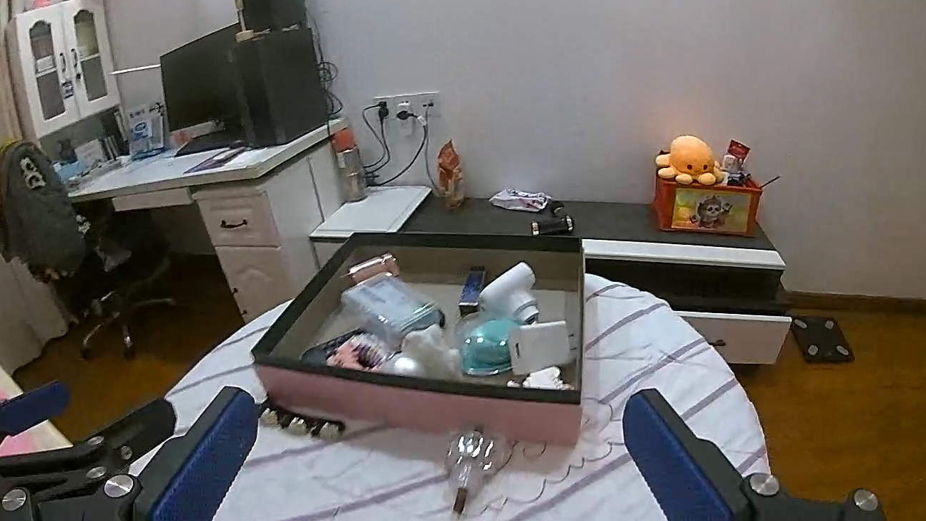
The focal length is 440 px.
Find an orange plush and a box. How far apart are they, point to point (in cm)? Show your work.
Orange plush: at (692, 161), depth ≈ 108.4 cm
Box: at (435, 264), depth ≈ 53.4 cm
Offset in the image plane ≈ 79.7 cm
Depth offset = 108.4 - 53.4 = 55.0 cm
Distance = √(offset in the image plane² + depth offset²) = √(79.7² + 55.0²) = 96.8 cm
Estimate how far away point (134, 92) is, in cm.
183.0
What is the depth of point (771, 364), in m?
1.14
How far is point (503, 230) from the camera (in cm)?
131.6
